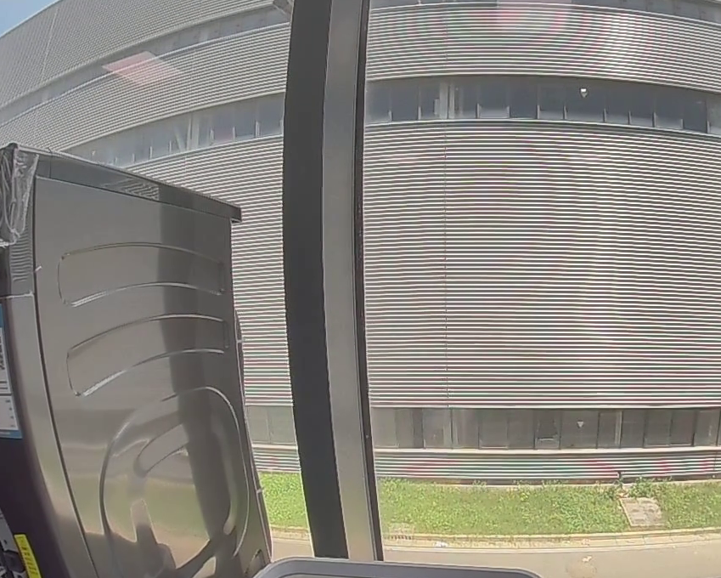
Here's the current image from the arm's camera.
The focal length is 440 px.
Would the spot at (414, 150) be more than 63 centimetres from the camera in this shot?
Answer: yes
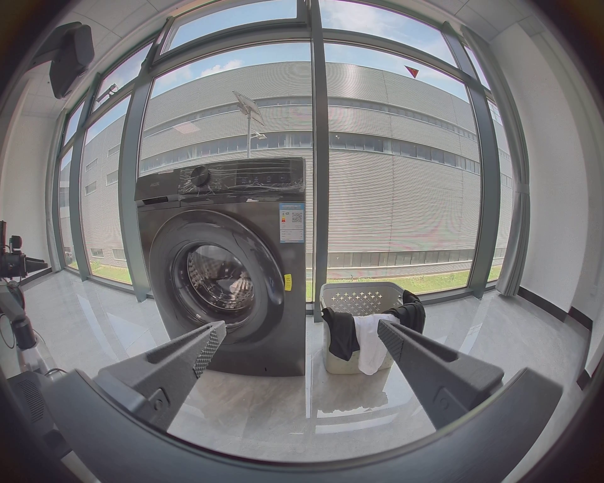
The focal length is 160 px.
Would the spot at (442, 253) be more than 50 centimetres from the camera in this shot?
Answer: yes
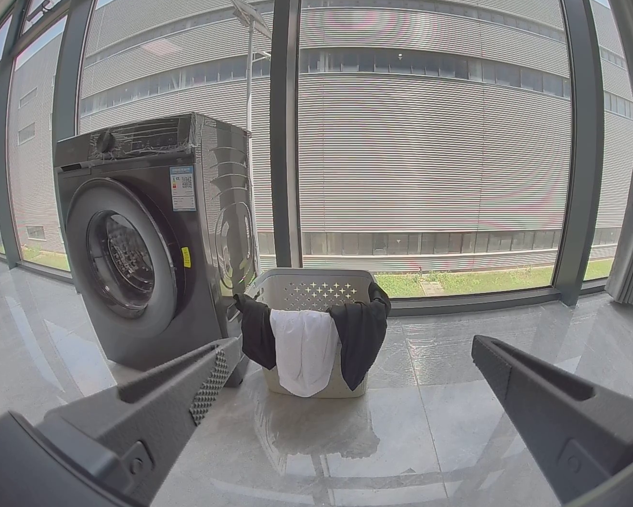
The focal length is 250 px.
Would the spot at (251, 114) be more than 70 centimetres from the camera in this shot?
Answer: yes
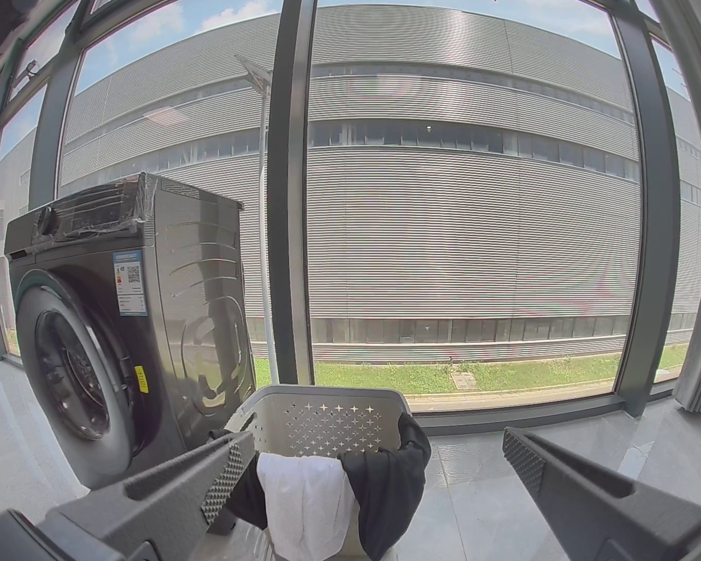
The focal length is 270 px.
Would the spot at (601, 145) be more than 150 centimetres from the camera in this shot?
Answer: no
